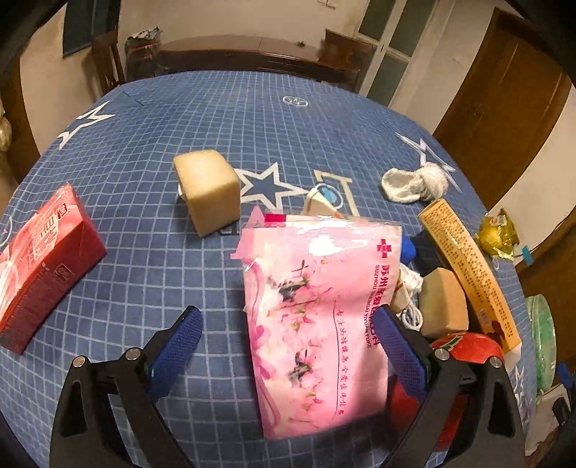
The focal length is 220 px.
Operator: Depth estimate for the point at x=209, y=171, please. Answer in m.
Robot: 0.120 m
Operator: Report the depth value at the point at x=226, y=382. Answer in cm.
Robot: 9.7 cm
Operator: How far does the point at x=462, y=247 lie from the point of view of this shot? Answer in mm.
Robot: 133 mm
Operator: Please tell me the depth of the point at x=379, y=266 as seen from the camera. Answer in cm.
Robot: 10.3 cm
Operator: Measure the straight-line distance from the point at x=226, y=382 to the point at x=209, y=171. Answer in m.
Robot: 0.120 m
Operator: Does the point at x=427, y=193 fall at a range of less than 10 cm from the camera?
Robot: no
